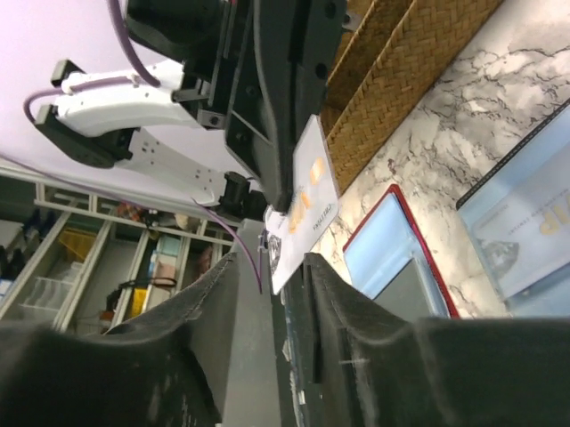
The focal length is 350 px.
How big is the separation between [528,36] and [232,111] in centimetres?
20.6

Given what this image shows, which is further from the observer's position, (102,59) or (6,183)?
(6,183)

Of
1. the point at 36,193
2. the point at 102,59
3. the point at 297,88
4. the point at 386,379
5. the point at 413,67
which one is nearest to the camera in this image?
the point at 386,379

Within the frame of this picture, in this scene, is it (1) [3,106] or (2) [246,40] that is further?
(1) [3,106]

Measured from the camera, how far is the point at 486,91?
0.847 ft

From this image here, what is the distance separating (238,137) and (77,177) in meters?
0.902

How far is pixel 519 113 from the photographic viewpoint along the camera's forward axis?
227 millimetres

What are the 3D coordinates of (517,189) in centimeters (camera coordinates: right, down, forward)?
(13.6, -1.5, 20.4)

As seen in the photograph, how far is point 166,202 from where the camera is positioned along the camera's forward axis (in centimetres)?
100.2

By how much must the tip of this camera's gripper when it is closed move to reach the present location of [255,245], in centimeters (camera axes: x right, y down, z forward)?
(-7.5, 5.2, 71.9)

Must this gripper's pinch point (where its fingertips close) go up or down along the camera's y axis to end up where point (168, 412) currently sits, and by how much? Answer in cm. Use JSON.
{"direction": "down", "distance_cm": 1.8}

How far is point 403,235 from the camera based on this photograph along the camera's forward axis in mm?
304

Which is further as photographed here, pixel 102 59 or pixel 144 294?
pixel 144 294

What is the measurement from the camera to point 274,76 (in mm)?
183

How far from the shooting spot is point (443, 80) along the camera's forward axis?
311 millimetres

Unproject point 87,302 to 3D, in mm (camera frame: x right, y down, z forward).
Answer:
(-1421, 610, 2454)

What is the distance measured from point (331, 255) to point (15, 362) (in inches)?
16.90

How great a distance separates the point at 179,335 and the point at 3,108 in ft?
3.343

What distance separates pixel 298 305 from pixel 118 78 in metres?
0.377

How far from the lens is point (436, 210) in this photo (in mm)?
283

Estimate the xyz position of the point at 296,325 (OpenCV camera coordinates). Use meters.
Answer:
(0.012, 0.162, 0.517)

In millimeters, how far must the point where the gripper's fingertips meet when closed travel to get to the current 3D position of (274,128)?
71

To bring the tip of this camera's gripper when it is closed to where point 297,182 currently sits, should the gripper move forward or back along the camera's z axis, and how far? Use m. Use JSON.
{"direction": "forward", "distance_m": 0.023}

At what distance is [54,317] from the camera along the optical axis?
2.238 meters

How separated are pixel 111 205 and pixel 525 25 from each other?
304.0cm

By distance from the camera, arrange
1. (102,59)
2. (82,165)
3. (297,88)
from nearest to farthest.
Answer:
(297,88) < (102,59) < (82,165)

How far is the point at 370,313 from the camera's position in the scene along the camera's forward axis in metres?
0.084
